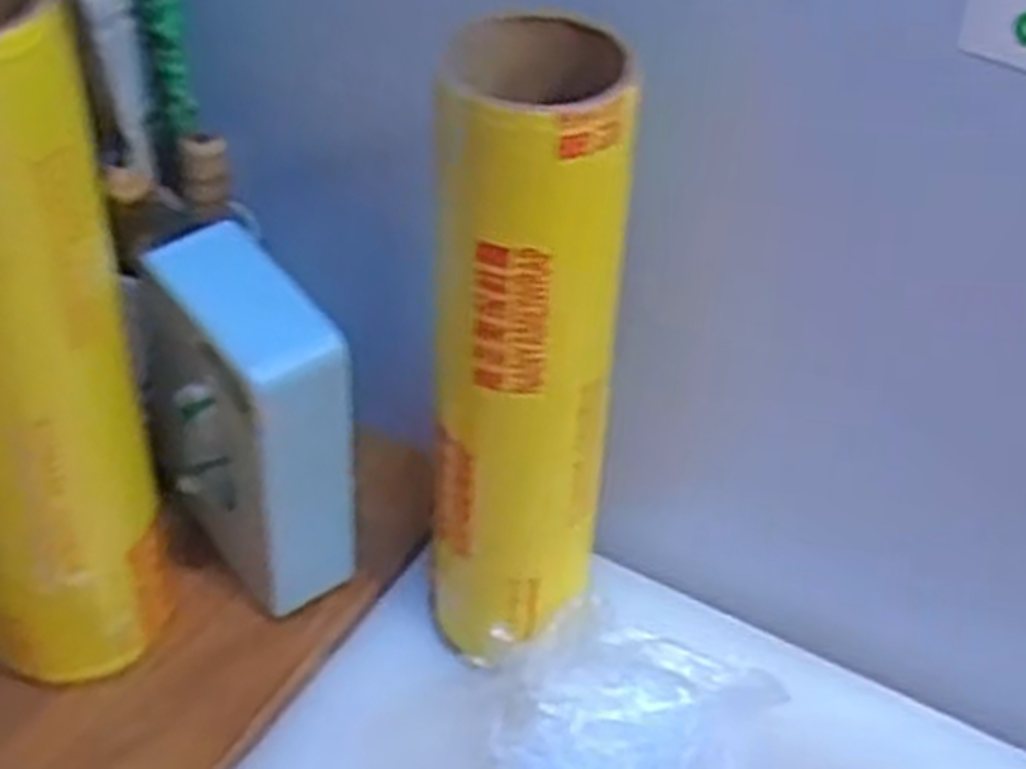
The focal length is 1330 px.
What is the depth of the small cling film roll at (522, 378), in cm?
62.8
